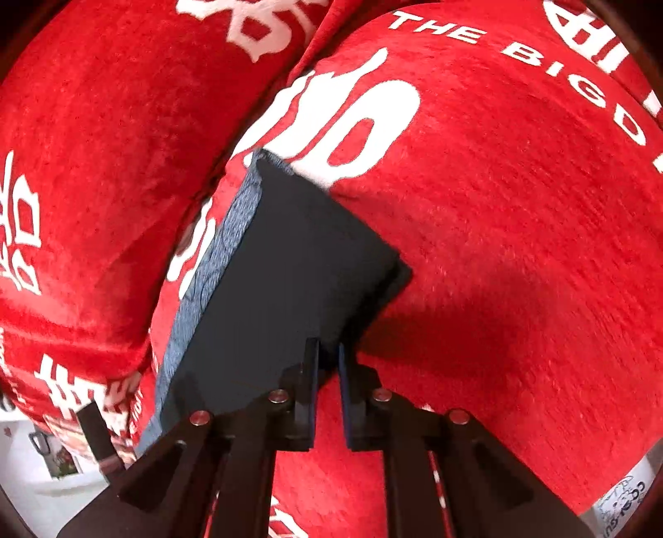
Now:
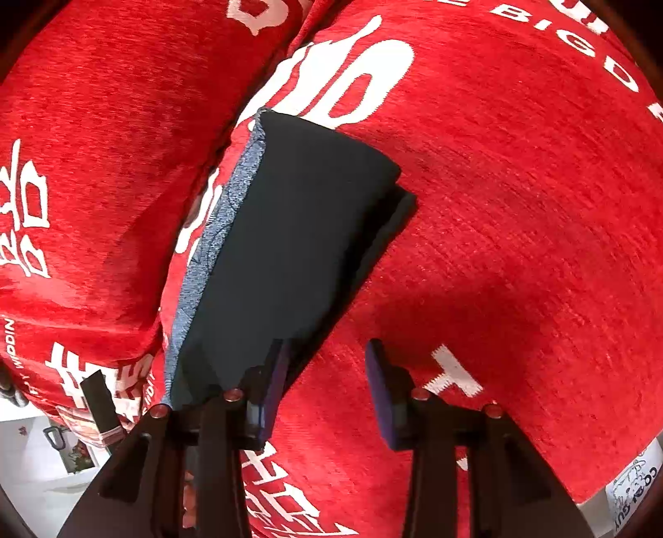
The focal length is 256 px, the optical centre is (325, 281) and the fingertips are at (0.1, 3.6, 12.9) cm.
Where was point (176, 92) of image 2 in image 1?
[171, 120]
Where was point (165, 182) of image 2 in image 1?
[158, 212]
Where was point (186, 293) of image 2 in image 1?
[179, 328]
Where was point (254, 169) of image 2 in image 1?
[249, 216]
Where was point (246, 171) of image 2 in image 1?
[241, 217]
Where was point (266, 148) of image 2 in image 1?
[262, 197]
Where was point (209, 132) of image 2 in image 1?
[204, 162]
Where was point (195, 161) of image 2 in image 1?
[189, 191]
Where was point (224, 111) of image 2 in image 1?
[220, 140]
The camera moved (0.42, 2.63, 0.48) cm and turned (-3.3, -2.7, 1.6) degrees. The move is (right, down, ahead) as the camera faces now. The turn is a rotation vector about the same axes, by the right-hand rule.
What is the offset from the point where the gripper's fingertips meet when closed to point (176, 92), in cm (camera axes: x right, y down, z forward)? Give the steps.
In image 1: (171, 120)
Lens distortion: too large to triangulate
Estimated depth ≈ 16.5 cm
Right of the camera ≈ -14.5 cm
Down from the camera ≈ -18.5 cm
Offset = (right, down, depth) - fingertips = (-14.5, -18.5, 16.5) - (0.1, 3.6, 12.9) = (-14.6, -22.1, 3.6) cm
Between the fingers? no
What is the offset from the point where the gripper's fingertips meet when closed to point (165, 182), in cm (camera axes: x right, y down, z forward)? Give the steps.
In image 1: (158, 212)
Lens distortion: too large to triangulate
Estimated depth ≈ 23.9 cm
Right of the camera ≈ -18.6 cm
Down from the camera ≈ -11.6 cm
Offset = (right, down, depth) - fingertips = (-18.6, -11.6, 23.9) - (0.1, 3.6, 12.9) = (-18.7, -15.2, 11.0) cm
Between the fingers? no
